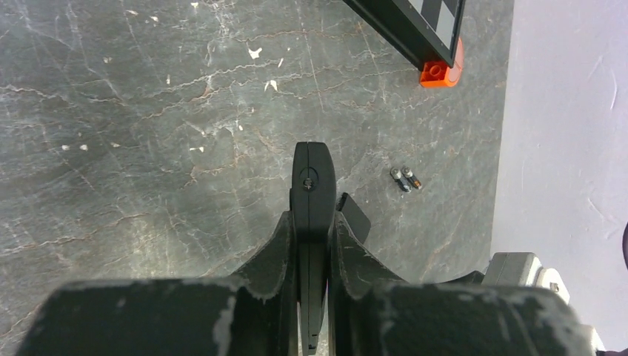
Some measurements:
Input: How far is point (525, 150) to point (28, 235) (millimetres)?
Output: 756 millimetres.
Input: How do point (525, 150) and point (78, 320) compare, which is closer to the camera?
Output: Point (78, 320).
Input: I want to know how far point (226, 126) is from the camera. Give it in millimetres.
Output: 210 millimetres.
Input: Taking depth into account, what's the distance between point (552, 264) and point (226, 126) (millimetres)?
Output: 723 millimetres.
